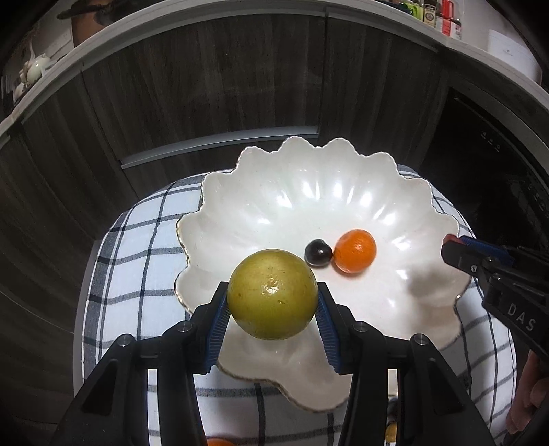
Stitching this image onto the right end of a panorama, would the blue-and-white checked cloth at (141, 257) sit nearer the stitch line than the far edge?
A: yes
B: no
A
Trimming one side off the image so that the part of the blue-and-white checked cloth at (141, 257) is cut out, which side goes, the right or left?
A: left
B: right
A
